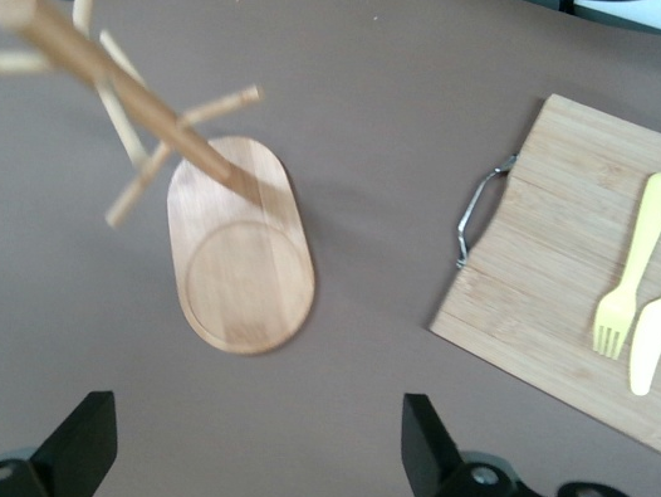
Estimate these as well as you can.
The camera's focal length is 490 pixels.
Query: Which direction and how far sideways to align the fingertips with the cutting board at (562, 269)?
a. left 9 in
b. right 9 in
Result: b
Query: Should the gripper go up or down in the onboard camera view so it's aimed squarely at the wooden peg rack at (241, 244)?
a. up
b. down
Result: a
Query: Test item: indicate whether the wooden peg rack at (241, 244) is located left or right of the gripper.
a. left
b. right
Result: a
